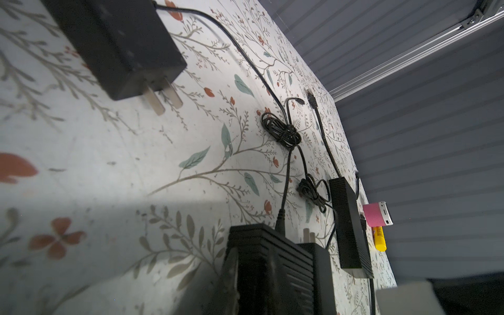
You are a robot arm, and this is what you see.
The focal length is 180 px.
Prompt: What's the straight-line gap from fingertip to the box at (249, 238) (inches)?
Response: 0.4

